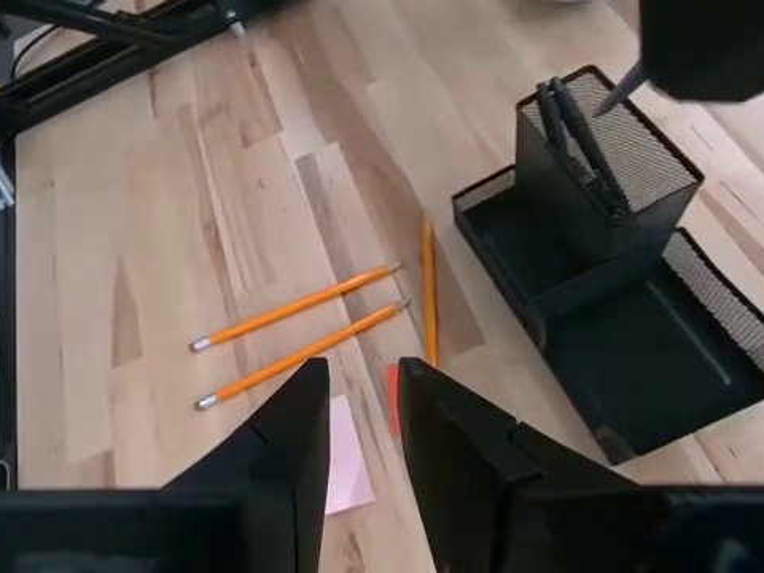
### Compute the distance along the gripper's forward axis from the finger tips to the organizer seen at (667, 355). Reply in plain English.
20cm ahead.

### Find the left/right offset of the organizer seen at (667, 355) relative to the tips of the gripper. Reply in plain English.
Around 21cm to the right.

